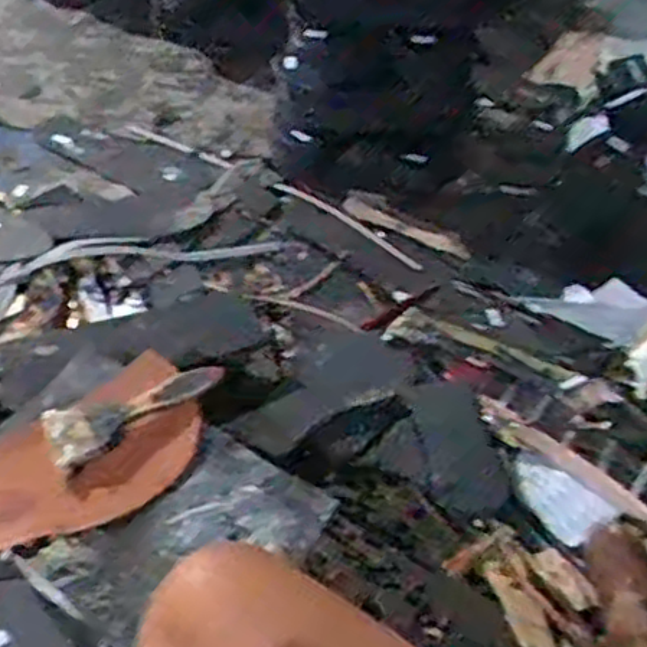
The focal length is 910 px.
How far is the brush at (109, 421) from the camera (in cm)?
71.9
